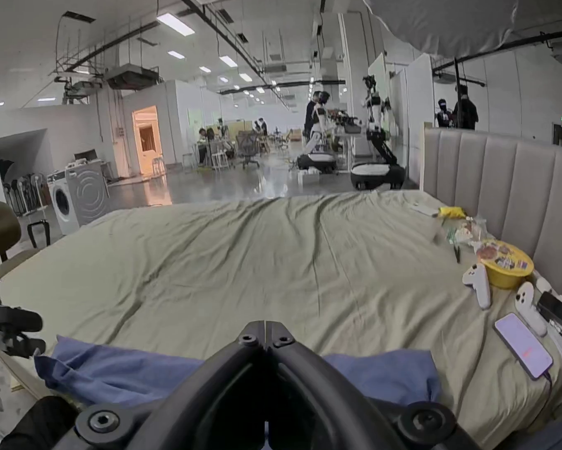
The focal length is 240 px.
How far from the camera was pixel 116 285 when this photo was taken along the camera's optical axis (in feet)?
1.758

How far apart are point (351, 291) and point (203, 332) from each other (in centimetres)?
32.2

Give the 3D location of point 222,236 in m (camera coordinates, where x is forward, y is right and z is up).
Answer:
(0.809, -0.207, -0.040)

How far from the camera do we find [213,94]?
7.116 m

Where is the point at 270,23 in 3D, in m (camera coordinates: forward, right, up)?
(5.894, -0.237, 6.671)

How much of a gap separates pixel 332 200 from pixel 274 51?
8056mm

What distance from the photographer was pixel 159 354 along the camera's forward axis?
341 millimetres

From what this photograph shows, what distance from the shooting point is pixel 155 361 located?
322 mm

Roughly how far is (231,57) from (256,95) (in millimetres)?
1626

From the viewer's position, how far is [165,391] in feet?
0.887

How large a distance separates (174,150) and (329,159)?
5200 mm

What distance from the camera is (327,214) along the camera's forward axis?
0.934 meters

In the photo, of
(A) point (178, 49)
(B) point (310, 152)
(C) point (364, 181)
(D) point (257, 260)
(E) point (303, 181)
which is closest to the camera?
(D) point (257, 260)

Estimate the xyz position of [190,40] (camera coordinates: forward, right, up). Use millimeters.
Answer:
(5620, -2780, 5948)

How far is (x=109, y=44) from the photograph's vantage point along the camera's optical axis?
3375 mm

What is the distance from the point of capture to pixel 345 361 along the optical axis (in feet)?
0.984

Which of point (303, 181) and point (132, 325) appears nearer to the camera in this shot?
point (132, 325)

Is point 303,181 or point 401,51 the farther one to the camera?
point 401,51

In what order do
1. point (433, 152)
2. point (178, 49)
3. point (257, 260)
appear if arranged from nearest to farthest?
1. point (257, 260)
2. point (433, 152)
3. point (178, 49)

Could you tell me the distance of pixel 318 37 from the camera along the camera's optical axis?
19.163 ft

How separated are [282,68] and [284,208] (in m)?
7.817

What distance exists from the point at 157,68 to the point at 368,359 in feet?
29.360
